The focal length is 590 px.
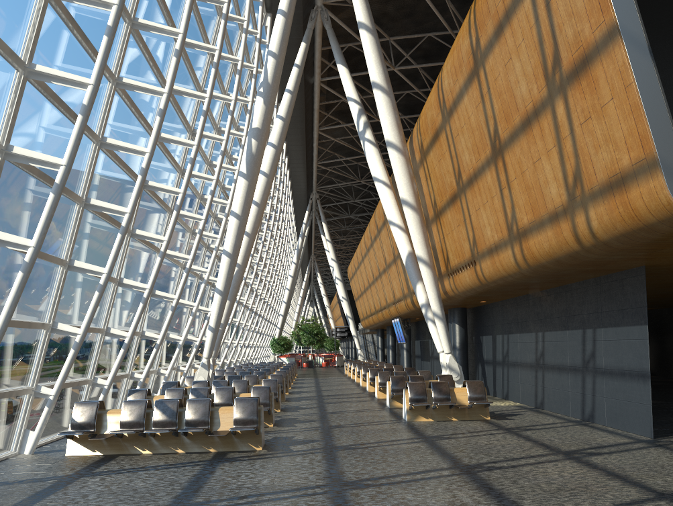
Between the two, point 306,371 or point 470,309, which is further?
point 306,371

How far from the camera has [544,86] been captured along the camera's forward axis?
912 centimetres

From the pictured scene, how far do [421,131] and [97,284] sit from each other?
9193 millimetres

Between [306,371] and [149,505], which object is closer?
[149,505]

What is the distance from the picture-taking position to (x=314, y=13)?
23228mm

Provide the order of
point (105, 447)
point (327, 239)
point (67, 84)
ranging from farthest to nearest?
1. point (327, 239)
2. point (105, 447)
3. point (67, 84)

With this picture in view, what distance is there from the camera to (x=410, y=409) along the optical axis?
1308cm

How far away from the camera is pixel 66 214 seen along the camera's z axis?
10070 millimetres

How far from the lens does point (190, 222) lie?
18.5 m

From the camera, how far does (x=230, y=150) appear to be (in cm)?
2191

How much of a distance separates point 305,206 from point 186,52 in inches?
1505

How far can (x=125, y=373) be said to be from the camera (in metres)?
15.0

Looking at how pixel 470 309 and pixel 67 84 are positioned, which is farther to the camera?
pixel 470 309

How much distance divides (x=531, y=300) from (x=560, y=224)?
6.65 meters

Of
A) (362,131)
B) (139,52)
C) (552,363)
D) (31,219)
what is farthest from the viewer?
(362,131)

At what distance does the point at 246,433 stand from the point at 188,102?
9346mm

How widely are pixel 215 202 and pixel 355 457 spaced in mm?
11753

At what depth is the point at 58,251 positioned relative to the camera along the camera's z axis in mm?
10013

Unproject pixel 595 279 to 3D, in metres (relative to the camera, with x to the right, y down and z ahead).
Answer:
(5.36, 0.56, 12.26)

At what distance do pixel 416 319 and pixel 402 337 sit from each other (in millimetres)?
1768

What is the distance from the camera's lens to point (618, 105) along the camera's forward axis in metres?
7.41

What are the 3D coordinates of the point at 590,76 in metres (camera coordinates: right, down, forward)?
(3.26, -2.25, 7.89)

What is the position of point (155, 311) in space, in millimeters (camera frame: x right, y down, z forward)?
(-5123, 1652, 16652)
